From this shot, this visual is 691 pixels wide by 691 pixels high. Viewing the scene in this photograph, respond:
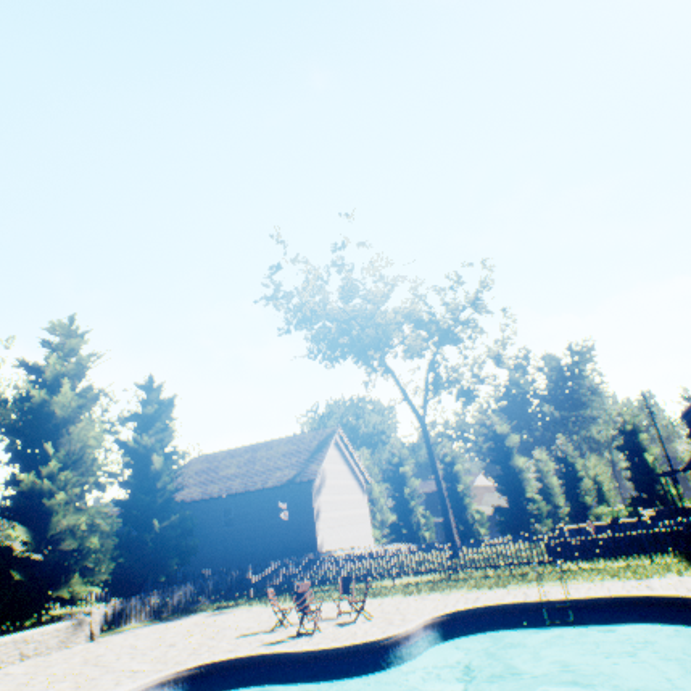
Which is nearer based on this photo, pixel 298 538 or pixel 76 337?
pixel 76 337

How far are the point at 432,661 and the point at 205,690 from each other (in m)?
6.12

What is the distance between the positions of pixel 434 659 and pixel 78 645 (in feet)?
41.5

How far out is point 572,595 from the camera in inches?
650

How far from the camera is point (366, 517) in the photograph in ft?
154

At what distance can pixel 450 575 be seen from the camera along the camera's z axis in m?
24.5

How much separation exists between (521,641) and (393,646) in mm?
4420

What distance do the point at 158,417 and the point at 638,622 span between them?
24.2 meters

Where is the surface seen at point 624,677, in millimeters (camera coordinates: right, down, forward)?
(7282, 8673, 15177)

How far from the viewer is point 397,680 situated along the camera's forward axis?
1400cm

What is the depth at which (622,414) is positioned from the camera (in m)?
49.2

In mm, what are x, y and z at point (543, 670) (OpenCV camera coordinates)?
(5466, 9027, 15951)

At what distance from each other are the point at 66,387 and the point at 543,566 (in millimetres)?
22143

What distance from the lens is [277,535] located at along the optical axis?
39.6 meters

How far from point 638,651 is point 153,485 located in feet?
75.8

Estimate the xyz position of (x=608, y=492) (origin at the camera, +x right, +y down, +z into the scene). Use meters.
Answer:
(31.03, 17.17, 65.86)

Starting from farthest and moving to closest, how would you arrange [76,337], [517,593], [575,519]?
[575,519], [76,337], [517,593]

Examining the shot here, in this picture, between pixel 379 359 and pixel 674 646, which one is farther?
pixel 379 359

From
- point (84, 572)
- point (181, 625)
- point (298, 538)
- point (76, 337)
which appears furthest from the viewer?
point (298, 538)

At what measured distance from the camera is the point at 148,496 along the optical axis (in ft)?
92.6

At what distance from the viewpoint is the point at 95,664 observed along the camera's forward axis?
15.4 meters

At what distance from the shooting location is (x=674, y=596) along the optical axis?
575 inches
